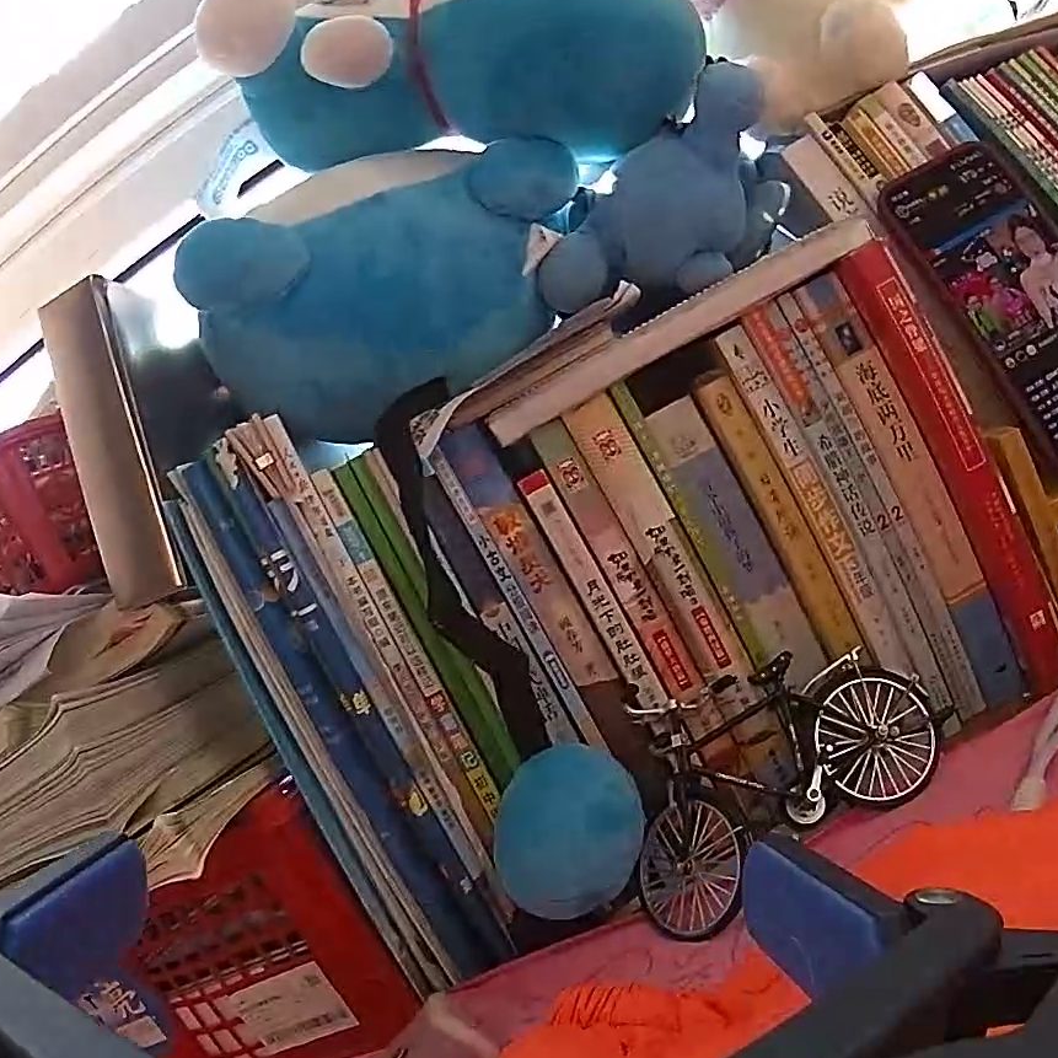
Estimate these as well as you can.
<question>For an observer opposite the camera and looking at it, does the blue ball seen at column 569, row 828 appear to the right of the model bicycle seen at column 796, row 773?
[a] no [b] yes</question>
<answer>b</answer>
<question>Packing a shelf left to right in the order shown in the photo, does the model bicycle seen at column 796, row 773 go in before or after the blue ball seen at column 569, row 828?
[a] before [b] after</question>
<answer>b</answer>
